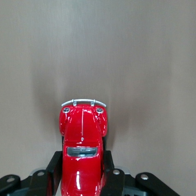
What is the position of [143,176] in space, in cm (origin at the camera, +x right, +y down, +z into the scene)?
(3.1, 5.4, 10.7)

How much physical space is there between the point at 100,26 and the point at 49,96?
85 millimetres

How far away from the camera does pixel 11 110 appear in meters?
0.160

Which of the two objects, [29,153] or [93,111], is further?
[29,153]

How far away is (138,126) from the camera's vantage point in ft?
0.543

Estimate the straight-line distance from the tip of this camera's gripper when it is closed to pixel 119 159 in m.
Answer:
0.039

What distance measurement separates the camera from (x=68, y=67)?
0.157 metres

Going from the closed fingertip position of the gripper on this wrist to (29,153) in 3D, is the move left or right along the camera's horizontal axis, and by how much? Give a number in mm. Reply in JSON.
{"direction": "left", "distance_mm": 58}

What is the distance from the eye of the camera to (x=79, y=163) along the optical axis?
0.130 meters

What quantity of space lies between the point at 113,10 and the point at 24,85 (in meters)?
0.114

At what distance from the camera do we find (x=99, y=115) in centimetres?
14.5

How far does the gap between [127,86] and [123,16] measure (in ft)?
0.221

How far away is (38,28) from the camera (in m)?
0.152

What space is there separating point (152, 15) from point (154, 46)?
0.096ft

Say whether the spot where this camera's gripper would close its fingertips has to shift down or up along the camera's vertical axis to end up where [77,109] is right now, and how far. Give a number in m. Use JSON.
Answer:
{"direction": "up", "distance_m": 0.054}

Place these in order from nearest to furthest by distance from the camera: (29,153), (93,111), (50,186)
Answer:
(50,186)
(93,111)
(29,153)

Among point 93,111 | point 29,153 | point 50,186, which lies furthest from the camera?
point 29,153

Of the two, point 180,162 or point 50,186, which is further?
point 180,162

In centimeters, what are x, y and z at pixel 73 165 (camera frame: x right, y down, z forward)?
(-2.0, 5.6, 13.0)

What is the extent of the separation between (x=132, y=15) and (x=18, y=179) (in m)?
0.169

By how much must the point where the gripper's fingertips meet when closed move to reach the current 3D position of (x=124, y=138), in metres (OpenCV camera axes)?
(0.043, -0.021, 0.003)

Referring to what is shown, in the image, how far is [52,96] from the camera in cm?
15.9

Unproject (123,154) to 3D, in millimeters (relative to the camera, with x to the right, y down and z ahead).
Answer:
(27, 61, 168)

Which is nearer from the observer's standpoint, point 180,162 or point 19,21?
point 19,21

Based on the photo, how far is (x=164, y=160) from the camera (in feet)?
0.559

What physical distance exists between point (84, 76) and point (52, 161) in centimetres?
8.5

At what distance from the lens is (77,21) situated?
0.152m
